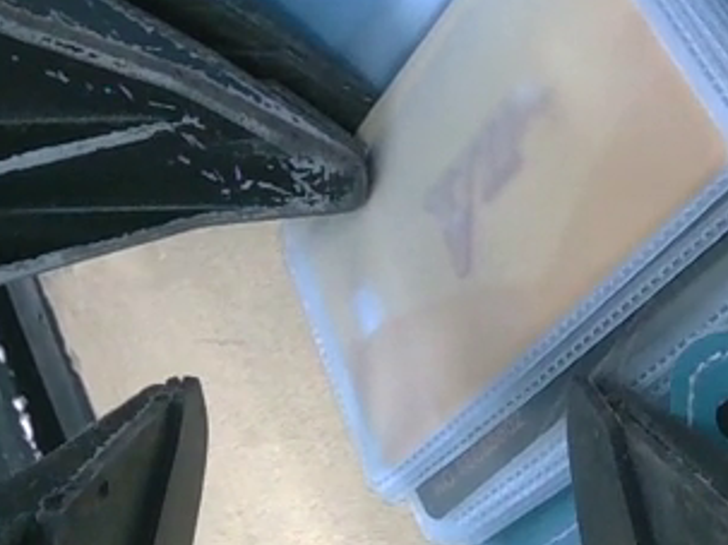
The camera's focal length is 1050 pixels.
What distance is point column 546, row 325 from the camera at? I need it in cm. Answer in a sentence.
Point column 546, row 325 sits 15.1 cm from the camera.
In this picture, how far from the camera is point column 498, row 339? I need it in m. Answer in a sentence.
The depth of point column 498, row 339 is 0.159 m.
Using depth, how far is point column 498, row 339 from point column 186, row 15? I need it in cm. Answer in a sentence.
The estimated distance from point column 186, row 15 to point column 498, row 339 is 7.0 cm.
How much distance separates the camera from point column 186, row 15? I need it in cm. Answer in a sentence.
The z-distance from the camera to point column 186, row 15 is 16.3 cm.
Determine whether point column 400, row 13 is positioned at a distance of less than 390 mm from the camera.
yes
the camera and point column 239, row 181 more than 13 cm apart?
yes
